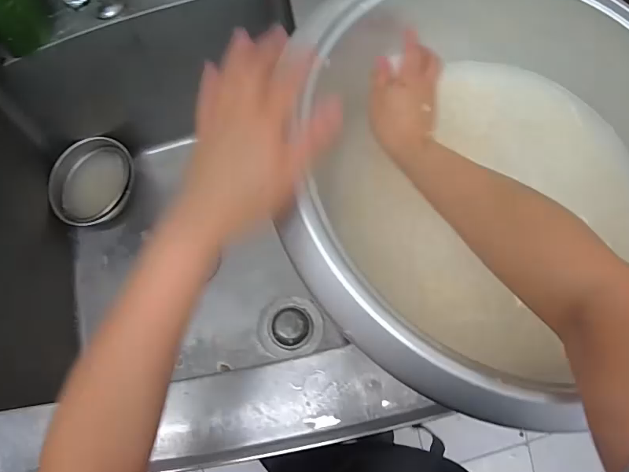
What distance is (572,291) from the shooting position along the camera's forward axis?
0.249 meters

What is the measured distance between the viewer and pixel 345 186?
1.558 ft

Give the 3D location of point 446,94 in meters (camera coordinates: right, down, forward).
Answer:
(0.148, -0.167, 0.530)

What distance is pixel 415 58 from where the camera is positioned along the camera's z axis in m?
0.435

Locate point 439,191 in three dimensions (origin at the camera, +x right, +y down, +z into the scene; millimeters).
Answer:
(96, -36, 367)

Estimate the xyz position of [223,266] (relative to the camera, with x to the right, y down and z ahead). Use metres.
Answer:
(-0.156, 0.049, 0.815)

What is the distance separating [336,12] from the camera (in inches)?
15.29

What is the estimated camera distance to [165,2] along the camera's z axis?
0.642m

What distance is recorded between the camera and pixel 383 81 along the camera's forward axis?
0.435m

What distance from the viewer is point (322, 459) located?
414 millimetres

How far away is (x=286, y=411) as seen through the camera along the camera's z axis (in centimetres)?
44.5

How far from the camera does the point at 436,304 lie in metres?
0.444
